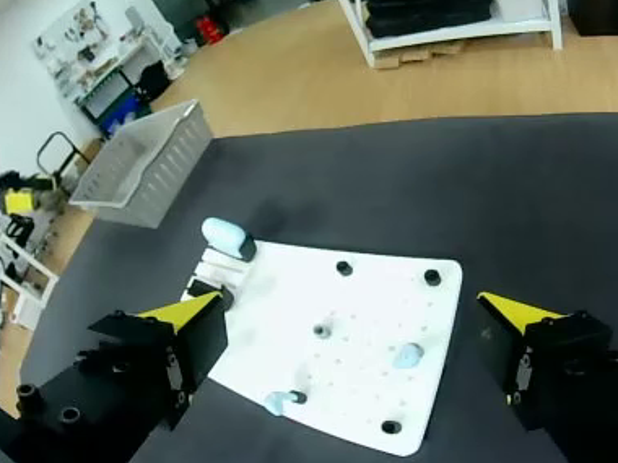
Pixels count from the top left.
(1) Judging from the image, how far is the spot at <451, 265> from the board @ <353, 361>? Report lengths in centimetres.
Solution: 11.1
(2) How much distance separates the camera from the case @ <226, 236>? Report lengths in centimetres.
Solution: 35.2
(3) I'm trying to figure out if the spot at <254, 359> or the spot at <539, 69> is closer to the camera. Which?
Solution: spot at <254, 359>
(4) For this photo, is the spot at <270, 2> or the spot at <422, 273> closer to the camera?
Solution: spot at <422, 273>
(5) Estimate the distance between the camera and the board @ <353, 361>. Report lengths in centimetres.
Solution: 26.1
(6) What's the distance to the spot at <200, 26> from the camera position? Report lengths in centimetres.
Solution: 389.9
